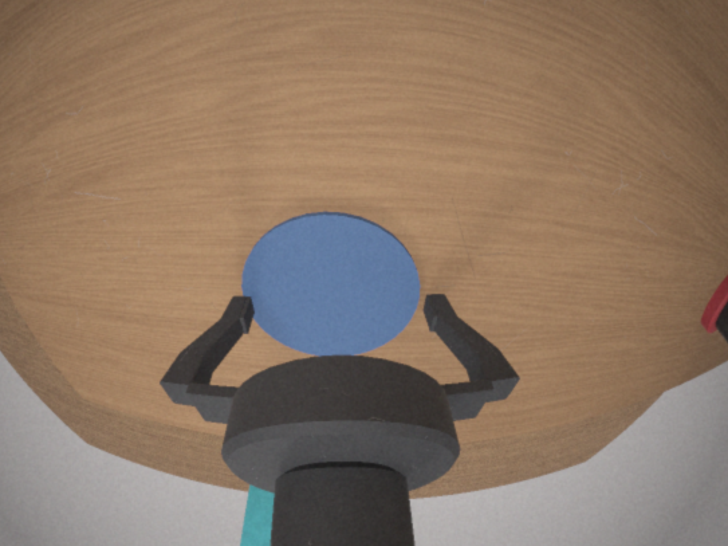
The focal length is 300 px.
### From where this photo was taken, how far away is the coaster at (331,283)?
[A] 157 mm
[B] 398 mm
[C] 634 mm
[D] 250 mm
A

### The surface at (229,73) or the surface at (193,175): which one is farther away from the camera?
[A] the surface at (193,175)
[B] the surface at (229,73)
A

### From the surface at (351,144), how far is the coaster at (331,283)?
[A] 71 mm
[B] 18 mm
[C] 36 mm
A

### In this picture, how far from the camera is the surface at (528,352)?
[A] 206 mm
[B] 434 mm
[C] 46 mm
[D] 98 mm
A

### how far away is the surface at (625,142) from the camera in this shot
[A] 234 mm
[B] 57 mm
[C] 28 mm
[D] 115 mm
D

